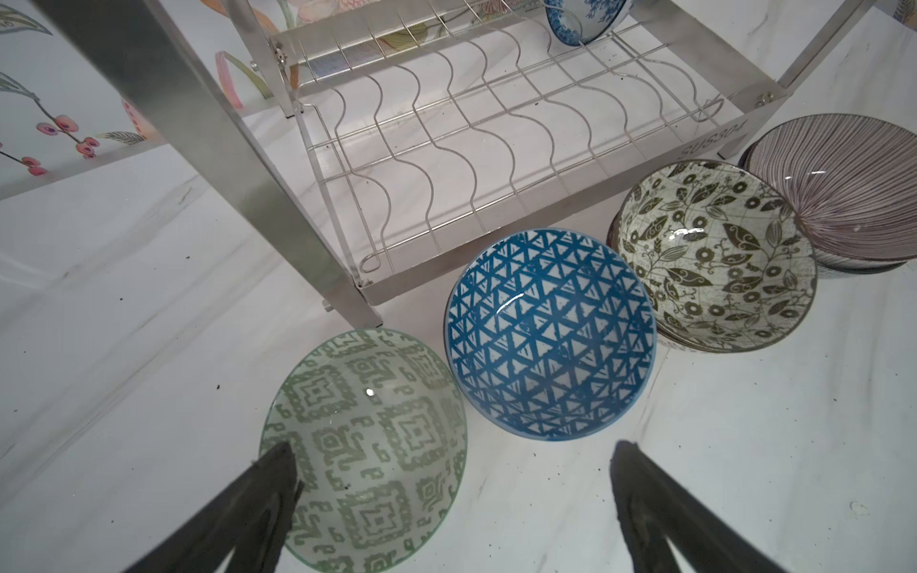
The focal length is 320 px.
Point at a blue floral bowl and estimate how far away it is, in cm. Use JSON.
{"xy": [549, 311], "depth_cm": 23.5}
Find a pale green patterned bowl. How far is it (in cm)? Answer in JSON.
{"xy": [367, 410], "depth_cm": 23.2}
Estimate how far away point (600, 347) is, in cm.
21.0
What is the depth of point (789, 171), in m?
0.261
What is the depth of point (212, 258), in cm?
30.0
